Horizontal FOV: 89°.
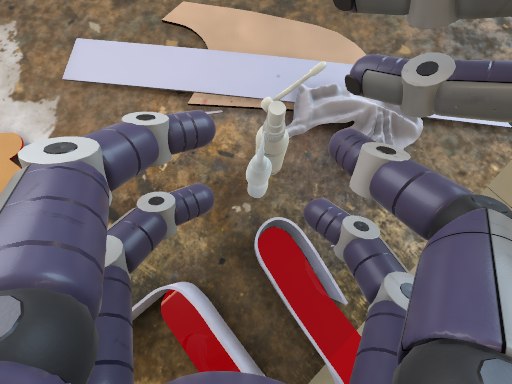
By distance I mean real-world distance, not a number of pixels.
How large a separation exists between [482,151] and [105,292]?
48.0cm

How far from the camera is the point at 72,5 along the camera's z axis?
43.5cm

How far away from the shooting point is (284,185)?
36.0 cm

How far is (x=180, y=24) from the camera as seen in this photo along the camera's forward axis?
16.62 inches

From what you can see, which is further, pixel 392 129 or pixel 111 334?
pixel 392 129

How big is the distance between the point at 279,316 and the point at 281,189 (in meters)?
0.16

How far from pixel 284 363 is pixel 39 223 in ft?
1.04

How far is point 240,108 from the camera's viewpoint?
0.39 m

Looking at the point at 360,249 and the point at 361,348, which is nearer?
the point at 361,348

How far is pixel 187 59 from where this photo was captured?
402 millimetres

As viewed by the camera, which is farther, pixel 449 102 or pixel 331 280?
pixel 331 280

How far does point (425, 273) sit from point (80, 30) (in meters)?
0.56

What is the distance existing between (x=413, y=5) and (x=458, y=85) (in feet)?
0.17

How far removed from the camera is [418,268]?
0.09 meters

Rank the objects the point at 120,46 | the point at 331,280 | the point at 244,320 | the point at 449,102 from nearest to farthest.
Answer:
1. the point at 449,102
2. the point at 331,280
3. the point at 244,320
4. the point at 120,46

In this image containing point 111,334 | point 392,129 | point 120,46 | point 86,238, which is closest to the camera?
point 86,238

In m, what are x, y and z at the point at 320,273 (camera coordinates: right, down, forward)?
(0.074, 0.094, 0.303)

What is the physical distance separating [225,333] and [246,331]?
40 millimetres

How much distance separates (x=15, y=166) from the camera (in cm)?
35.6

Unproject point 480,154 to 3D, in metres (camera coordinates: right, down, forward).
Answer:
(0.320, -0.053, 0.375)

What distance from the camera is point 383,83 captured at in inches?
6.32

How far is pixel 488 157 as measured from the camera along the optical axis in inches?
14.73

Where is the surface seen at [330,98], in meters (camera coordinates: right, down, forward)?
(0.106, -0.134, 0.376)
